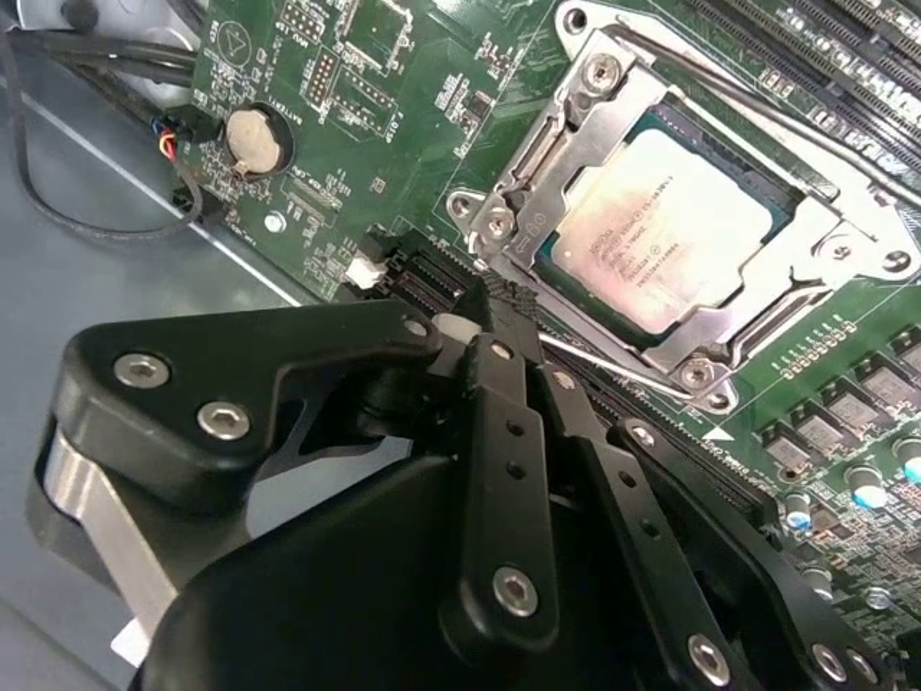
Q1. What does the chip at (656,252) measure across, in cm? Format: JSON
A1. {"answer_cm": 4.8}

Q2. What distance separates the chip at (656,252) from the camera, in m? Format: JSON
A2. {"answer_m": 0.144}

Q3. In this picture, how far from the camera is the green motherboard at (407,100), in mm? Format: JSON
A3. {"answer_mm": 158}

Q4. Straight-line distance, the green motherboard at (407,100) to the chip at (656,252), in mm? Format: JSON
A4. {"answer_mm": 79}

